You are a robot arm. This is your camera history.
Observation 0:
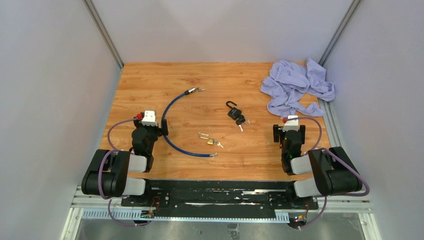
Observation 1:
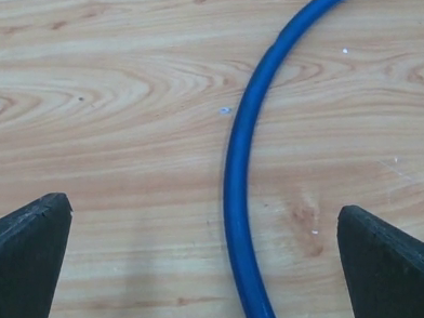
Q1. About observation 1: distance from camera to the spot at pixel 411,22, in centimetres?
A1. Around 29.0 cm.

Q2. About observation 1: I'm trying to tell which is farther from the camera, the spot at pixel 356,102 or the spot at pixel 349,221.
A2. That's the spot at pixel 356,102.

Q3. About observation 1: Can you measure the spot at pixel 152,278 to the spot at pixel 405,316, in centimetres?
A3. That's roughly 13.7 cm.

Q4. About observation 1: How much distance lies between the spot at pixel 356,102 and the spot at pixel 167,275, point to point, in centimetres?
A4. roughly 14.0 cm

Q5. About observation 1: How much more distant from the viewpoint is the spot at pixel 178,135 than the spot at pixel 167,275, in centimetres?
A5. I'd say 4.1 cm.

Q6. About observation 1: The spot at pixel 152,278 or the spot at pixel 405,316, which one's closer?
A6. It looks like the spot at pixel 405,316 is nearer.

